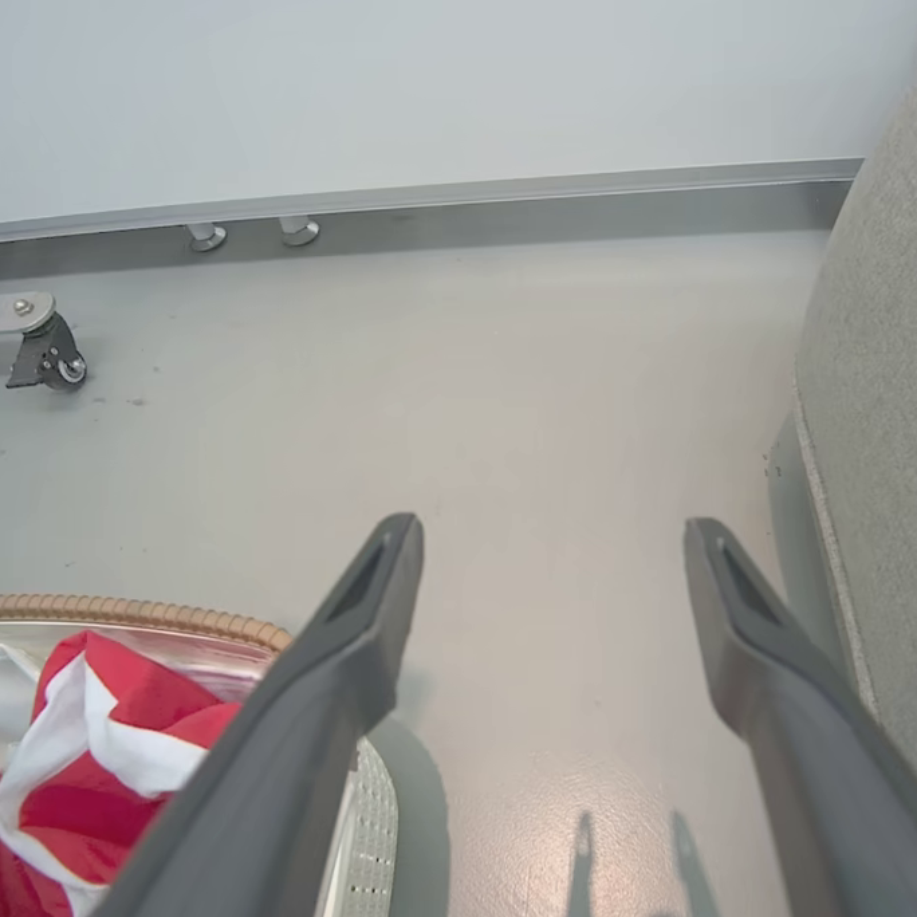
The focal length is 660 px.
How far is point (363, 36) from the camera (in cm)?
47.1
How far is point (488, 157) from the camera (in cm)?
54.7
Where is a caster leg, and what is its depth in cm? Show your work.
Pixel: (46, 355)
Opposite edges: (47, 385), (51, 315)
Span in the image = √((51 − 47)² + (385 − 315)²) = 70 px
Real span ≈ 6.0 cm
Depth = focal length × real span ÷ span in the image = 660 × 6.0 ÷ 70 = 56.6 cm
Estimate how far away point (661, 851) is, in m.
0.347
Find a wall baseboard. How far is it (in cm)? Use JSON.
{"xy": [475, 195], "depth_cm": 57.4}
